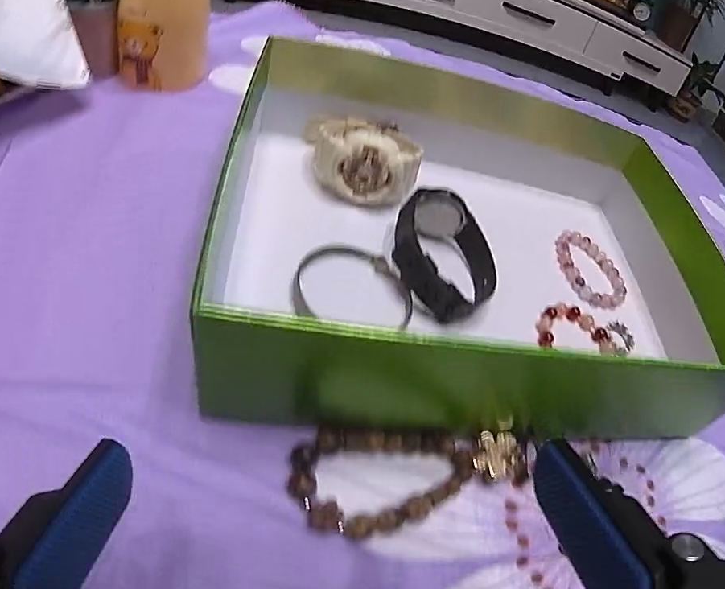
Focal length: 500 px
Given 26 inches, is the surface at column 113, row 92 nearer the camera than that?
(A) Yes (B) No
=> (A)
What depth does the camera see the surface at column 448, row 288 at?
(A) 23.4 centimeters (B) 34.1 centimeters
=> (A)
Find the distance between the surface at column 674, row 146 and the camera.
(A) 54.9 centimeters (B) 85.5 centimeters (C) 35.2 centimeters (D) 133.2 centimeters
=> (A)
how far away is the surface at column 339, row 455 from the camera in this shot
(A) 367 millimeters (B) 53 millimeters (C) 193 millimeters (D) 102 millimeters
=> (C)
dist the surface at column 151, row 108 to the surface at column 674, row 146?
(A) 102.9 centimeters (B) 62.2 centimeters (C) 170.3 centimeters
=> (B)
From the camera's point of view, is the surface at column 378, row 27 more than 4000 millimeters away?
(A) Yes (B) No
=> (B)
